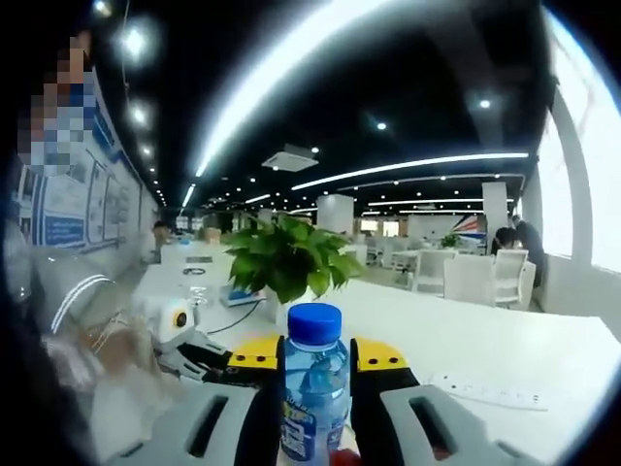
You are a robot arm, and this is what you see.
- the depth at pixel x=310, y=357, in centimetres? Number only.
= 12.8
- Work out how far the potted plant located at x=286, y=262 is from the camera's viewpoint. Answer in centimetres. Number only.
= 49.1
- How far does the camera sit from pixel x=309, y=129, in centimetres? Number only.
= 300.9
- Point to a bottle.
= x=312, y=393
